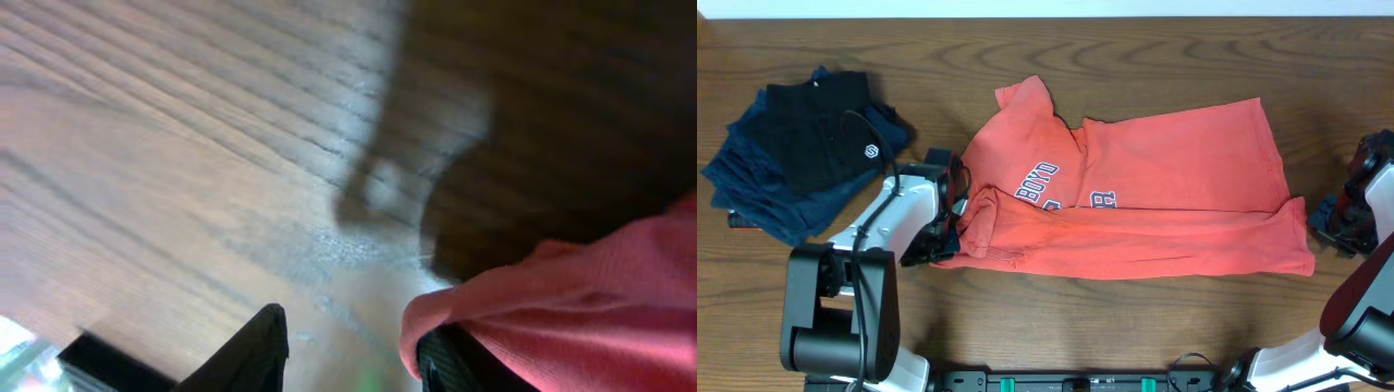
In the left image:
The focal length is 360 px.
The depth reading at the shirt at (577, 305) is 9 cm.
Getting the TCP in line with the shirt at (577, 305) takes 6 cm to the right and 1 cm up.
